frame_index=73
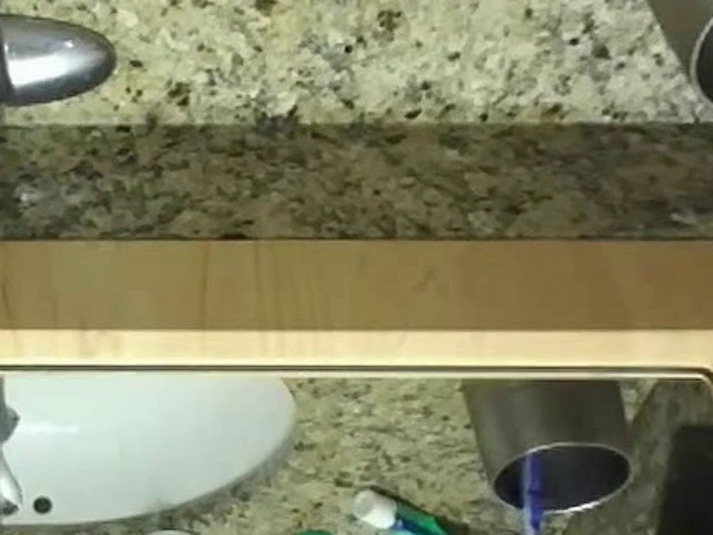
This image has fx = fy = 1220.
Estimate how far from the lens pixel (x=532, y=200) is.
625 mm
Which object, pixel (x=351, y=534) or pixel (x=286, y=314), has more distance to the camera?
pixel (x=351, y=534)
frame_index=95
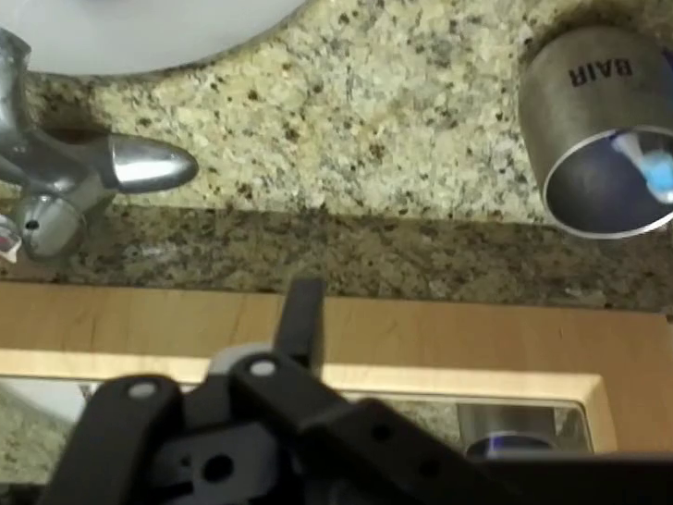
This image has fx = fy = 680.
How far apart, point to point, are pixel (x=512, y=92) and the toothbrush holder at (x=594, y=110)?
110 mm
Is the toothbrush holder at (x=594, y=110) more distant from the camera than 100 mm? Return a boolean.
true
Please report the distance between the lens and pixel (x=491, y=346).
438 mm
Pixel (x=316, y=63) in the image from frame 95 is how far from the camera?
424 mm
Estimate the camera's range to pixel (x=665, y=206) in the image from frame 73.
631 mm
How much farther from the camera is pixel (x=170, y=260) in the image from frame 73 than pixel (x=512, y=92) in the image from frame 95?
150 mm
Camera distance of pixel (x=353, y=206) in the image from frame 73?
608 mm
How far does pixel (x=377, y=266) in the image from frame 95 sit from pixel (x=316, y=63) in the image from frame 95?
150 mm
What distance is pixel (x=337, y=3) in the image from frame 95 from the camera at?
392 mm
